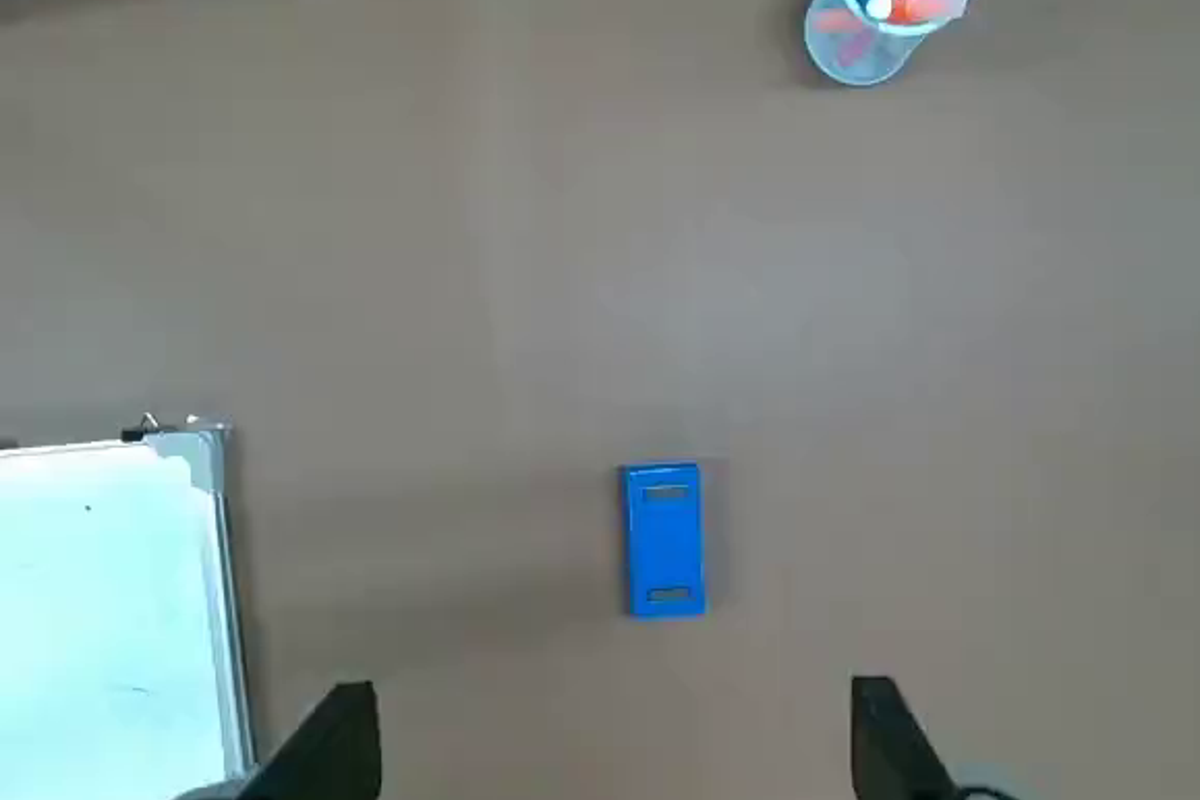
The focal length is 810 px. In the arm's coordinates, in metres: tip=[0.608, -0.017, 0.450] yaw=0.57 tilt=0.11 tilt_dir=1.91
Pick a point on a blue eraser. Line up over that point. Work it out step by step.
Blue eraser: pixel (660, 492)
Going straight down, the gripper lands at: (641, 475)
Offset right in the image: about 0.013 m
Offset up in the image: about -0.012 m
Image right, in the arm's axes = (cos(yaw), sin(yaw)) = (cos(0.57), sin(0.57)) = (0.842, 0.540)
Image up, in the arm's axes = (-sin(yaw), cos(yaw)) = (-0.540, 0.842)
Move = offset right * image right + offset up * image up = 0.013 * (0.842, 0.540) + (-0.012) * (-0.540, 0.842) = (0.017, -0.003) m
Target = tip + move = (0.608, -0.017) + (0.017, -0.003) = (0.625, -0.020) m
Length of the move = sqrt(0.017^2 + (-0.003)^2) = 0.017 m
Already lined up (within 0.02 m)? 0.017 < 0.02, so yes
